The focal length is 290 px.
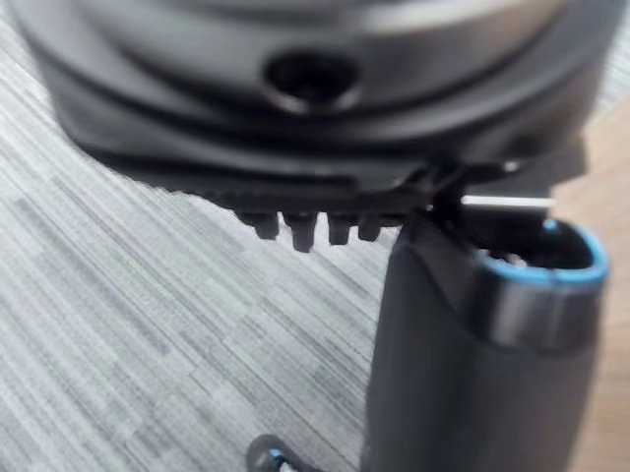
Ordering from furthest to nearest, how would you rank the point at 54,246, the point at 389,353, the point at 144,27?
the point at 54,246 > the point at 389,353 > the point at 144,27

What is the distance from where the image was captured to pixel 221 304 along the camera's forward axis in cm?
48.5

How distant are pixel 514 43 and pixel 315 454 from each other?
1.607 feet

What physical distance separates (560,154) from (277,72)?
0.08 meters

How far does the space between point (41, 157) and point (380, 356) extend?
0.76 m

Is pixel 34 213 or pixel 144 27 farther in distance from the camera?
pixel 34 213

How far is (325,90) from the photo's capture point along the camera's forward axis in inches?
1.70

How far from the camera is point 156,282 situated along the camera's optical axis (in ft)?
1.60

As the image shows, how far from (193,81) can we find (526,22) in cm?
5.3

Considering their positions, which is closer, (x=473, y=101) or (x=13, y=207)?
(x=473, y=101)

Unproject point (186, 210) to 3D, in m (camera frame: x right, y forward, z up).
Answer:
(-0.262, 0.540, 0.084)

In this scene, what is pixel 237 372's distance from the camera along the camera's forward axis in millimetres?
450

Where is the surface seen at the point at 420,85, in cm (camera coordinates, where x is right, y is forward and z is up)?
(1.4, 4.4, 2.6)

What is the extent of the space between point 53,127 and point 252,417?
67.1 cm

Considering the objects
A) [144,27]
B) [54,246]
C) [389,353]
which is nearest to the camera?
[144,27]

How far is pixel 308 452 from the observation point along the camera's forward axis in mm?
419

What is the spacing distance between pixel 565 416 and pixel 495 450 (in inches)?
0.49

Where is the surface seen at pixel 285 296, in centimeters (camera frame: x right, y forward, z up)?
(-7.3, 50.0, -6.9)

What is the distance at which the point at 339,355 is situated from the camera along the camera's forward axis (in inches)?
18.61

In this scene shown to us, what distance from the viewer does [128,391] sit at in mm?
429

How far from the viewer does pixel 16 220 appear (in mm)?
496

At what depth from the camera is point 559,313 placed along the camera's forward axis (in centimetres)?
3.9
